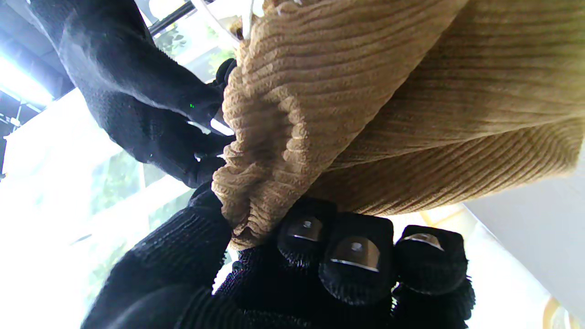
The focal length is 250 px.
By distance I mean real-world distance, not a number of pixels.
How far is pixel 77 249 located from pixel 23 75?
3063mm

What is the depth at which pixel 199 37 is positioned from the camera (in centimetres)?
94.5

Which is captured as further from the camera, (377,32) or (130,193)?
(130,193)

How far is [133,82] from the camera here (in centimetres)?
12.4

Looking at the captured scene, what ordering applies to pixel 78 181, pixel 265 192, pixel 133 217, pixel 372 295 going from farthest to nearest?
pixel 78 181
pixel 133 217
pixel 265 192
pixel 372 295

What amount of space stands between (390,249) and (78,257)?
74.7 centimetres

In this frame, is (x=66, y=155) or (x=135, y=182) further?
(x=66, y=155)

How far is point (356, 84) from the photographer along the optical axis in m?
0.090

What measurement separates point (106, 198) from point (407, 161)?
76.9cm

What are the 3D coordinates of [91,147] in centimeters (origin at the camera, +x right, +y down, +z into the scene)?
(-63.1, -8.8, 80.7)

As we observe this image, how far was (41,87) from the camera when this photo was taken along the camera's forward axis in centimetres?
267.1

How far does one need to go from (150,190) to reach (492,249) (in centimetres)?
72.6

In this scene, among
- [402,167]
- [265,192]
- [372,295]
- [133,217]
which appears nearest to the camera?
[372,295]

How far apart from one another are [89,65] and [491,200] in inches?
18.73

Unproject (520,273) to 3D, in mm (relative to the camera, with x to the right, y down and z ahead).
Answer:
(365, 154, 382)

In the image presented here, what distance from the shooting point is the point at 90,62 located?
0.128 m

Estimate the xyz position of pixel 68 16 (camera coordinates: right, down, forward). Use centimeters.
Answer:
(-11.0, -8.1, 12.5)

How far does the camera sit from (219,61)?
0.853 m

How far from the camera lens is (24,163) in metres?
0.884

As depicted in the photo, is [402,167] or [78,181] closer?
[402,167]

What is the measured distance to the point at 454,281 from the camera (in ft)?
0.277

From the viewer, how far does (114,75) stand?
0.125 meters

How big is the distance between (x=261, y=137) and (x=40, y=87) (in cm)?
378.5
